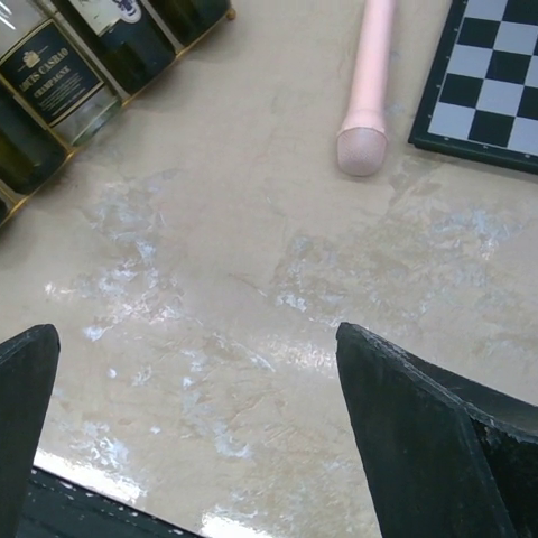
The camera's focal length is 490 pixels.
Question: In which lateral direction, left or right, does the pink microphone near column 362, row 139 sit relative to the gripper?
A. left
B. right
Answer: B. right

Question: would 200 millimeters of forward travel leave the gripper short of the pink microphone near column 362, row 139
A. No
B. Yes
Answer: B. Yes

